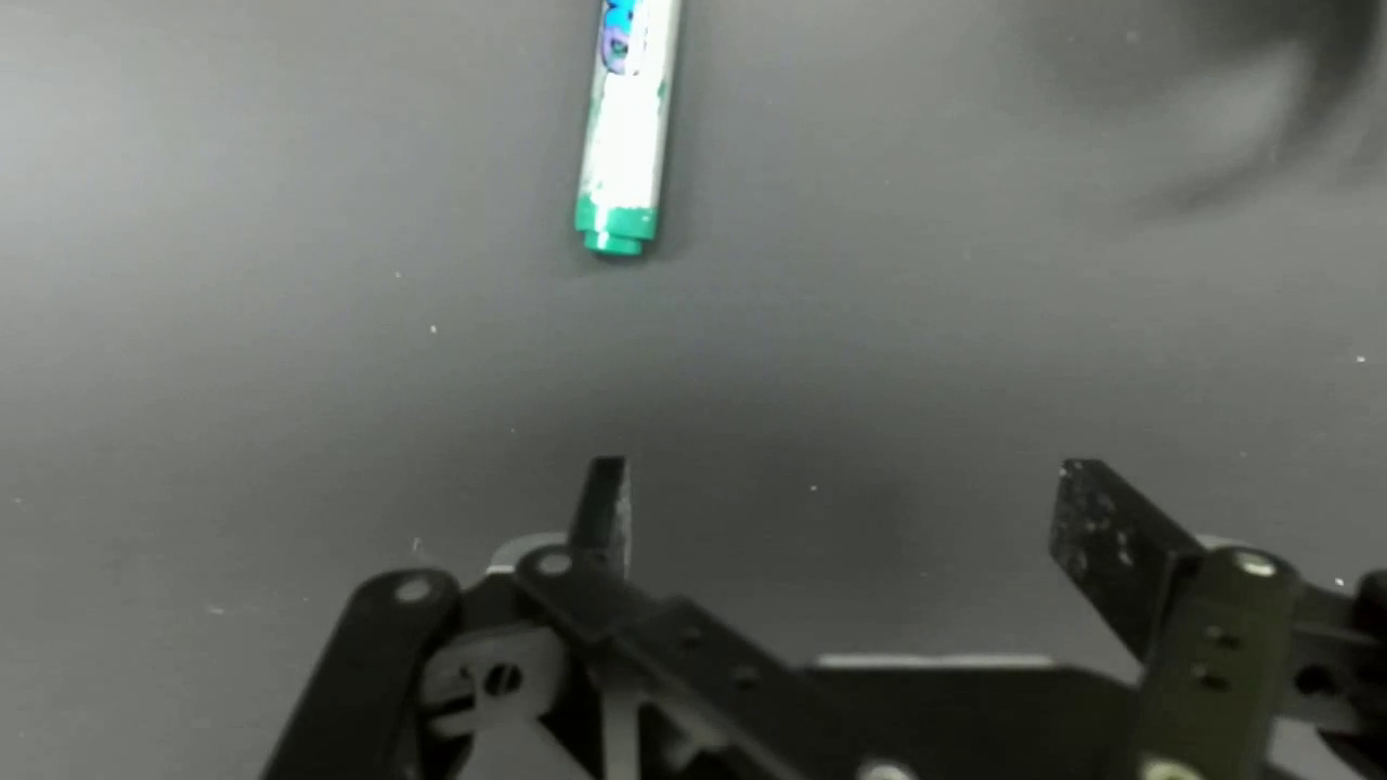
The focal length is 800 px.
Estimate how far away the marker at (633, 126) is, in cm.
19.0
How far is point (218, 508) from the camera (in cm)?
21.3
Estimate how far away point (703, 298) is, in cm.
21.0
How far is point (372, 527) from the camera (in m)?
0.217
